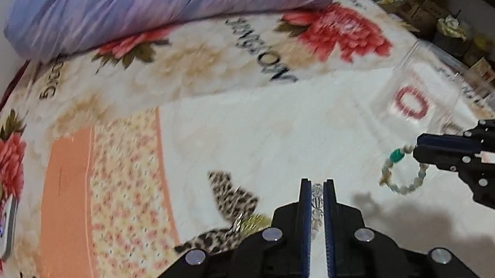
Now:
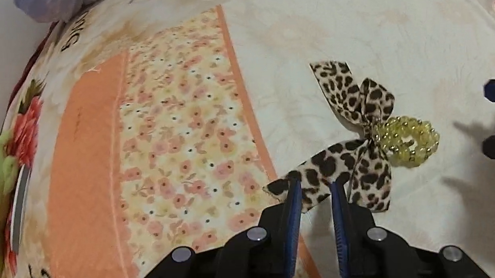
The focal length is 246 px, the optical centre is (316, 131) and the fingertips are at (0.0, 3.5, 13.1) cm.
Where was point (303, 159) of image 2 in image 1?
[194, 235]
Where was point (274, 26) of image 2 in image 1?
[190, 136]
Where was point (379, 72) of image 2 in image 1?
[254, 179]
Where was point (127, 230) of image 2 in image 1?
[96, 260]
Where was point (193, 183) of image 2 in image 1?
[135, 239]
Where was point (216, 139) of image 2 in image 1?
[148, 215]
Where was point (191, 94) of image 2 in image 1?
[135, 182]
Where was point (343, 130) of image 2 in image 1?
[221, 220]
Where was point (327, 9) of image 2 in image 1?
[230, 123]
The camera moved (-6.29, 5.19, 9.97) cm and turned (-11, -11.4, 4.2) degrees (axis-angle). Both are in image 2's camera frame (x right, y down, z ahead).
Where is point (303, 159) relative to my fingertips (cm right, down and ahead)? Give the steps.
Same point in image 1: (194, 235)
Lens distortion: too large to triangulate
Depth by eye ≈ 14.8 cm
Right of the camera = (x - centre x) * depth / focal length = (303 - 316) * 14.8 / 246 = -0.8 cm
Down from the camera = (y - centre y) * depth / focal length = (159 - 131) * 14.8 / 246 = 1.7 cm
Offset = (right, down, depth) - fingertips = (-0.8, 1.7, 14.8) - (0.0, 3.5, 13.1) = (-0.8, -1.8, 1.7) cm
Between the fingers? no
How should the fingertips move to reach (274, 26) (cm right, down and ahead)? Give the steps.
Same point in image 1: (190, 136)
Lens distortion: too large to triangulate
Depth by eye ≈ 19.6 cm
Right of the camera ≈ -3.6 cm
Down from the camera ≈ -9.0 cm
Offset = (right, down, depth) - fingertips = (-3.6, -9.0, 19.6) - (0.0, 3.5, 13.1) = (-3.6, -12.5, 6.5) cm
Between the fingers? no
